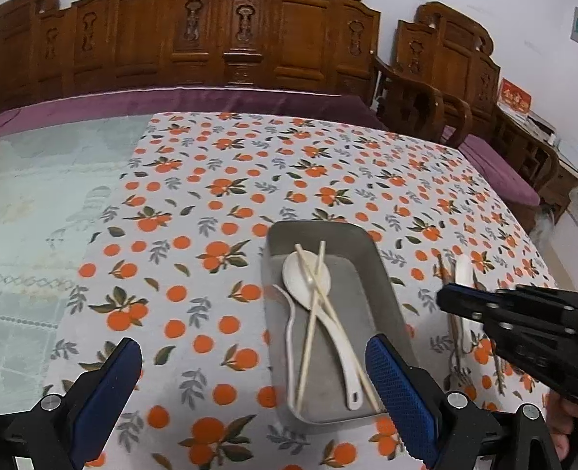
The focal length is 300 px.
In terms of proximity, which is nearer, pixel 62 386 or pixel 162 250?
pixel 62 386

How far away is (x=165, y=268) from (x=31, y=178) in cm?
37.9

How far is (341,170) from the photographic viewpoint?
0.532 m

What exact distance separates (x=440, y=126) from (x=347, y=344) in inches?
31.85

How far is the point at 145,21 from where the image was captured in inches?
36.80

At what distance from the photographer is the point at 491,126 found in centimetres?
135.9

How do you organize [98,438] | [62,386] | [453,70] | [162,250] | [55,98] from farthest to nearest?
[453,70] > [55,98] > [162,250] > [62,386] > [98,438]

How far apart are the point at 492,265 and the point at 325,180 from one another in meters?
0.330

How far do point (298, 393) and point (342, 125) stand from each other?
63.2 centimetres

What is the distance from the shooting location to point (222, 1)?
3.151 ft

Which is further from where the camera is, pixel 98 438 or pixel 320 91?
pixel 320 91

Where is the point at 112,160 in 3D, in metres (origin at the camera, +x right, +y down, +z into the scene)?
(-0.309, -0.139, 0.454)

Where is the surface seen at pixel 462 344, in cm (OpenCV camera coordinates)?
(21.5, 12.6, 30.2)

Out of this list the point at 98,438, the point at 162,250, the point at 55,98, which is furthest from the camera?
the point at 55,98

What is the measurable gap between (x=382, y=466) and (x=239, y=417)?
0.141m

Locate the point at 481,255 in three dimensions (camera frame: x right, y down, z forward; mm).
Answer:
(338, 28, 442)

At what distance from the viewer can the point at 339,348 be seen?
0.257 meters

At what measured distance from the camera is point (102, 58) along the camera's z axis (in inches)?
38.13

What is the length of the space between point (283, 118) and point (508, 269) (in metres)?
0.573

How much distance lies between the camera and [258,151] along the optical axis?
530 mm

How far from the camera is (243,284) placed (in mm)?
320

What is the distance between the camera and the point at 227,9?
98.3cm

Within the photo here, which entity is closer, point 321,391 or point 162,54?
point 321,391
